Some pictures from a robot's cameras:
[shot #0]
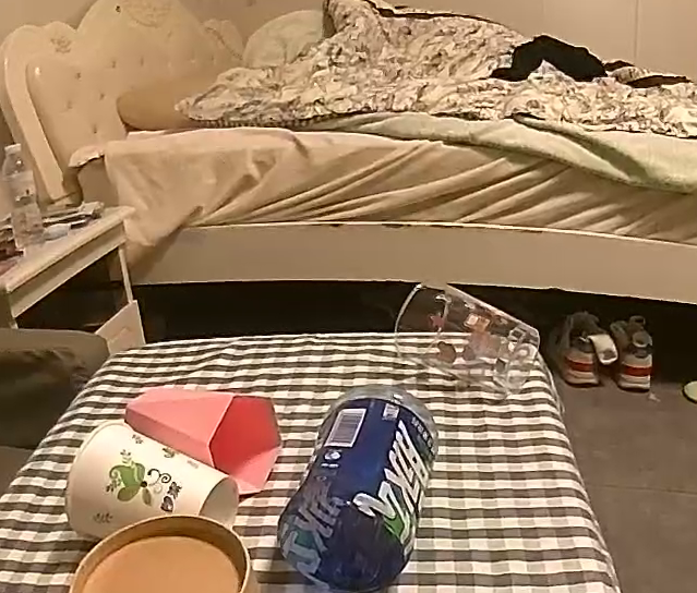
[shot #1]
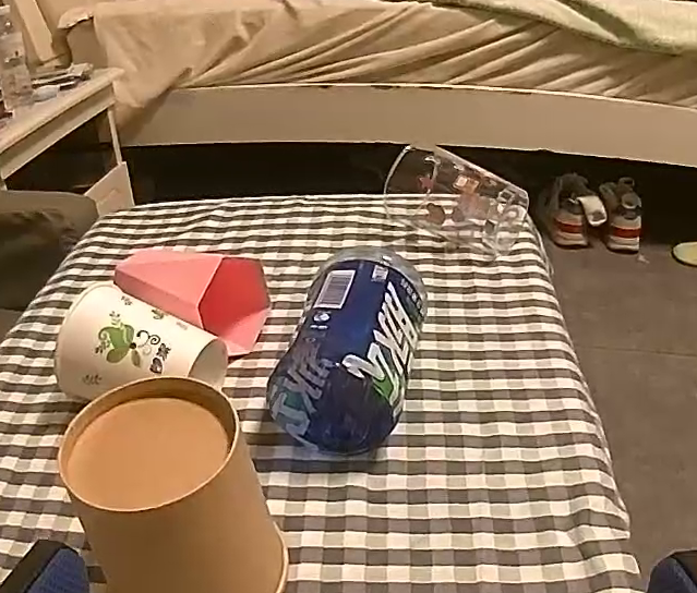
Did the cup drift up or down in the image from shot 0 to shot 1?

Up

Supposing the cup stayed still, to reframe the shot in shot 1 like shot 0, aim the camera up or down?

Up

